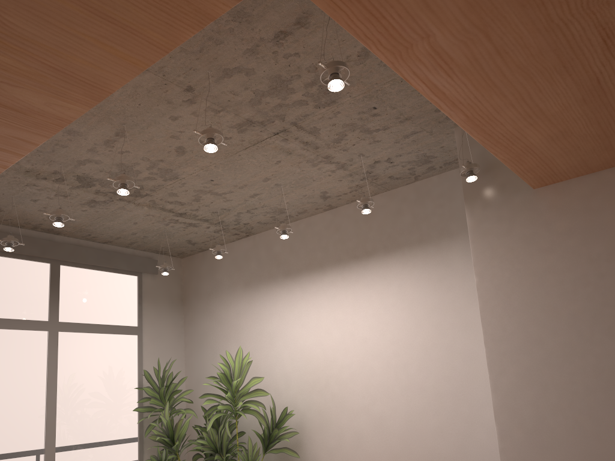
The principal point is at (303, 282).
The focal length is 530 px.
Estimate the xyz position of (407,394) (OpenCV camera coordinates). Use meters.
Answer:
(0.89, 0.96, 4.54)

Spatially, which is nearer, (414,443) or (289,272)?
(414,443)

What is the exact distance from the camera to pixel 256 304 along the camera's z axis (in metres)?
5.81

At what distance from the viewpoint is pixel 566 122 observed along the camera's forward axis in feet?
8.23

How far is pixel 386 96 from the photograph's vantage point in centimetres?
331

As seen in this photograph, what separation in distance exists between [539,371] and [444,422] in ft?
4.16

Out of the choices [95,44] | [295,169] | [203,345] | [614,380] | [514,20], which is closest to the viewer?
[95,44]

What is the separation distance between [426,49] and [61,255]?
15.2ft

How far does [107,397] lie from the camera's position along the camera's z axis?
18.3ft

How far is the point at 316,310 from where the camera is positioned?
17.3 feet

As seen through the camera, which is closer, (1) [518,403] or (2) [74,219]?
(1) [518,403]

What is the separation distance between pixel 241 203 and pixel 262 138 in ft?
4.27

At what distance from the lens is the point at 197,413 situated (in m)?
6.21

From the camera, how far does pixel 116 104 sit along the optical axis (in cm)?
319

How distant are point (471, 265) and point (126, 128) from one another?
110 inches

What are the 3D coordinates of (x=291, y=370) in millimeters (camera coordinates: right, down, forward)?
(-123, 901, 5385)

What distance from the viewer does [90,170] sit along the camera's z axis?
405 cm

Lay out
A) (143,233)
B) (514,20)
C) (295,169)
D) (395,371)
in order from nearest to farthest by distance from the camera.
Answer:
(514,20) < (295,169) < (395,371) < (143,233)

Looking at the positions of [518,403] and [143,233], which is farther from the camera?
[143,233]

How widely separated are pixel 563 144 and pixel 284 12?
1.56 meters

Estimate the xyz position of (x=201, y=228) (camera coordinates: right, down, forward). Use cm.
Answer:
(-108, -57, 560)

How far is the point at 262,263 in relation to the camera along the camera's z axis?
5.82 metres

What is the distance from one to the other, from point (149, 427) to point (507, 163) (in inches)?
174
